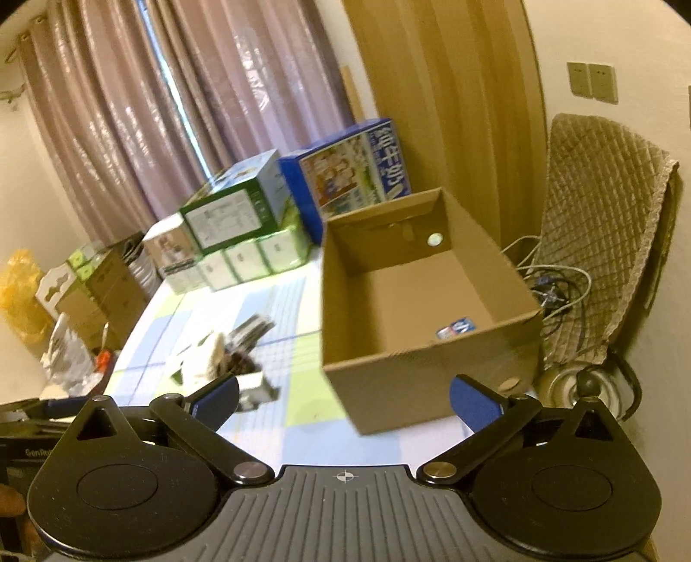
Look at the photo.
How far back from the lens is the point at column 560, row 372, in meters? 0.472 meters.
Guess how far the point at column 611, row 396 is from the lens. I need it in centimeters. 39.5 centimeters.
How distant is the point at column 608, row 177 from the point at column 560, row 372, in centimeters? 44.0 centimeters.
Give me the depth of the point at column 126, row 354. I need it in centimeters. 65.8 centimeters.
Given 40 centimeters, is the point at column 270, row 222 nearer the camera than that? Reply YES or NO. NO.
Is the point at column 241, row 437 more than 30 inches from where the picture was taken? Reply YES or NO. NO.
